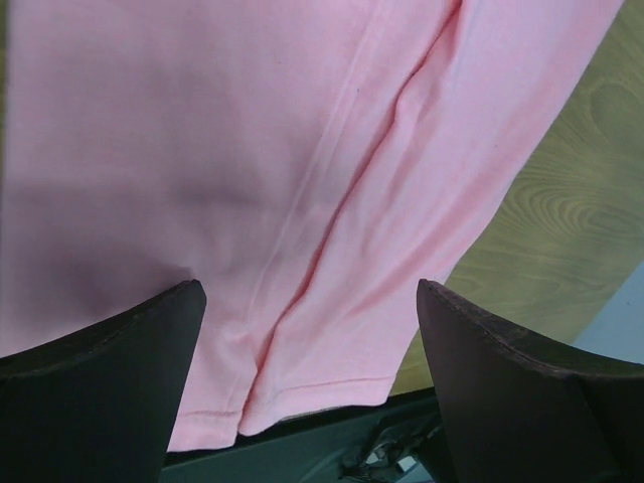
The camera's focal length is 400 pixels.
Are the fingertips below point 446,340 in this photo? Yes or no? no
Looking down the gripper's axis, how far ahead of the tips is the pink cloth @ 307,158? 4.3 centimetres
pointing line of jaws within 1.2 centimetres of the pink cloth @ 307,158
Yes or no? no
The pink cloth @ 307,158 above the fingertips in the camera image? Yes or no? yes
